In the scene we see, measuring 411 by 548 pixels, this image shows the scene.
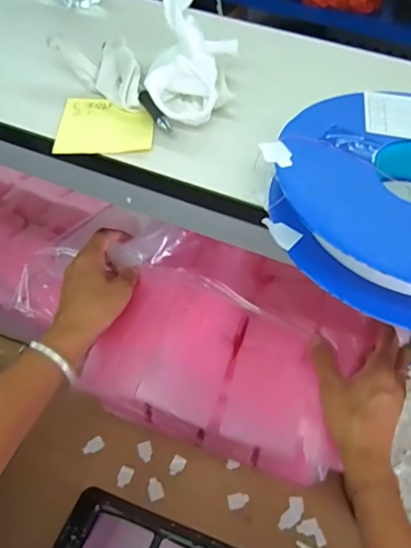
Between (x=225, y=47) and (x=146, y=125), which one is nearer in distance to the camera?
(x=146, y=125)

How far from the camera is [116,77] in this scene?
40.5 centimetres

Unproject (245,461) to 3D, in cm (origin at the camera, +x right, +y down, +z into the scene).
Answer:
(5.8, 26.6, 67.5)

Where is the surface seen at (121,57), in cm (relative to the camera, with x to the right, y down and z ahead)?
(-7.1, -18.4, 40.2)

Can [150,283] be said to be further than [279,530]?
No

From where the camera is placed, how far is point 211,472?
66.7 centimetres

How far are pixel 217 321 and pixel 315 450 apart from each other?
15.9 centimetres

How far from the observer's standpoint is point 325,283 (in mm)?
291

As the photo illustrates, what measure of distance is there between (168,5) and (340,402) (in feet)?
1.236

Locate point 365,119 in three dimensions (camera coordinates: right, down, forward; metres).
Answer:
(0.121, -0.116, 0.346)

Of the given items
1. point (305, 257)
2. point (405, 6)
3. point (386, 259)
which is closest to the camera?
point (386, 259)

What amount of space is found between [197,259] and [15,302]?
0.838ft

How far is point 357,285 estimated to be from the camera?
0.950 feet

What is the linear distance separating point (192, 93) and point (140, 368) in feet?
0.846

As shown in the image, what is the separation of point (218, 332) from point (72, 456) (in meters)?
0.322

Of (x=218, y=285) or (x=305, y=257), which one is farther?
(x=218, y=285)

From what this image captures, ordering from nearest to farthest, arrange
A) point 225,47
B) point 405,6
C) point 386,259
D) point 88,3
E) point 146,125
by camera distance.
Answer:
point 386,259, point 146,125, point 225,47, point 88,3, point 405,6

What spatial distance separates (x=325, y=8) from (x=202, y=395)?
183.3 cm

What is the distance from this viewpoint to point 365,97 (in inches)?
14.39

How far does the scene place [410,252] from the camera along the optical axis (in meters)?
0.259

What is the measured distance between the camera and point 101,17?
1.826 feet

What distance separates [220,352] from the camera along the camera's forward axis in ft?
1.582

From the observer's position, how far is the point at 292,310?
52.1cm
